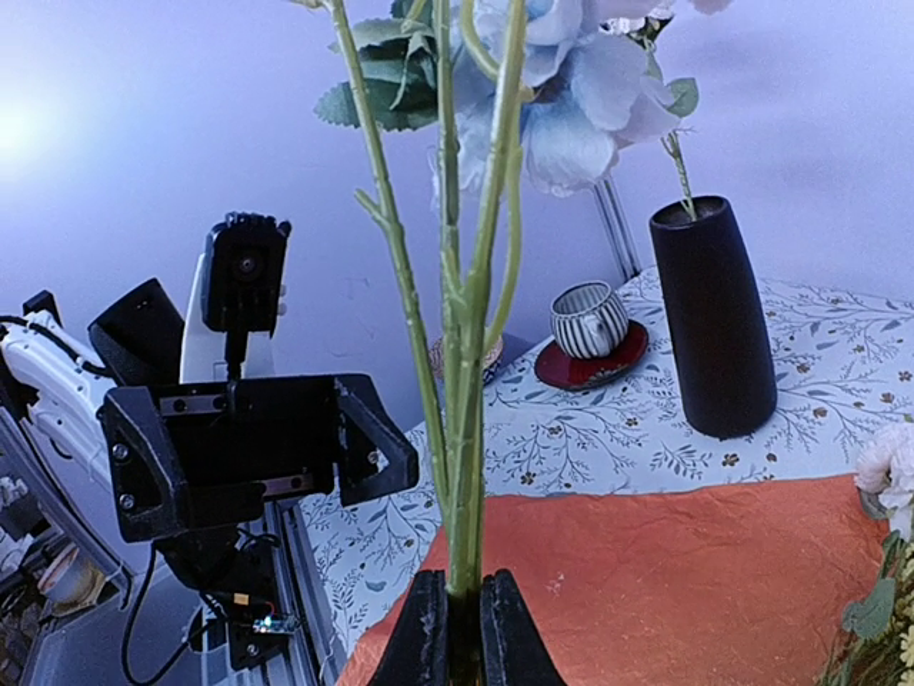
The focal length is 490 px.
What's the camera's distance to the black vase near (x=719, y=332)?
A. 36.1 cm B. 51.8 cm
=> A
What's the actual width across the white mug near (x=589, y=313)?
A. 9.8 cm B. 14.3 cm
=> A
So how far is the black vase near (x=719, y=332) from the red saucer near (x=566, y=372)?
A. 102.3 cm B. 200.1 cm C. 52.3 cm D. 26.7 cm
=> D
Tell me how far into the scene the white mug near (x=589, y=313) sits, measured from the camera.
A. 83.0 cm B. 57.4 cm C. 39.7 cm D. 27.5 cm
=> B
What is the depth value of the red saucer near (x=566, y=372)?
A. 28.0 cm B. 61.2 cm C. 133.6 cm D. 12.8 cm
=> B
